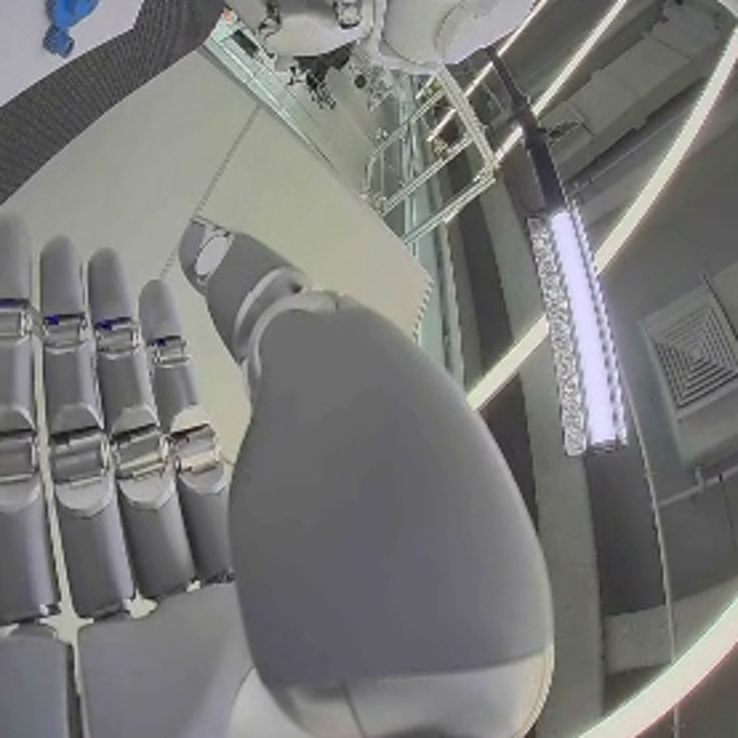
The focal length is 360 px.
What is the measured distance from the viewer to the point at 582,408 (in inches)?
22.77

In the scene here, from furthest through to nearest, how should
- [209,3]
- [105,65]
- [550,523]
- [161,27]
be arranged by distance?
[550,523]
[209,3]
[161,27]
[105,65]

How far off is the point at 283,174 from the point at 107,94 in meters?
1.030

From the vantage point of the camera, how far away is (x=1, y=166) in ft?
0.652

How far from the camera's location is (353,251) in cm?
148.8

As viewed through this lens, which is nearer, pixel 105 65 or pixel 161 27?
pixel 105 65

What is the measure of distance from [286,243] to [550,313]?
1.013 m

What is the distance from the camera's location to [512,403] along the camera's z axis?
2.774m

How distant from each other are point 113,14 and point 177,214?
100.5 centimetres

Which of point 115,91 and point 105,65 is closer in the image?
point 105,65

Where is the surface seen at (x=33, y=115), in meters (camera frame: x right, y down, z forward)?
(-0.309, -0.208, 0.210)

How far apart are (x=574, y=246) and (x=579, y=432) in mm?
273

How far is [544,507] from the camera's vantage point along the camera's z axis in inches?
92.29

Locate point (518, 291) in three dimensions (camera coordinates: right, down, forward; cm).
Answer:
(122.8, -48.6, 286.5)

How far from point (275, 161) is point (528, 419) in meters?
2.304

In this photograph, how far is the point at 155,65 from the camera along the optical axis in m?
0.463

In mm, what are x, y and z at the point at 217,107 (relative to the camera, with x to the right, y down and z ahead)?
(-558, -853, 1207)

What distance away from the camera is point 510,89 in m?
0.687

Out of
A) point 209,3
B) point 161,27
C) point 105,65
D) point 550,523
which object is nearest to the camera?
point 105,65

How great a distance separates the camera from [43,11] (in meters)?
0.138

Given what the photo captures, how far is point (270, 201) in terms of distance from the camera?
4.331ft

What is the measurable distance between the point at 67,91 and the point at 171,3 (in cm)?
20.3

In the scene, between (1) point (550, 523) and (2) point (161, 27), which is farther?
(1) point (550, 523)
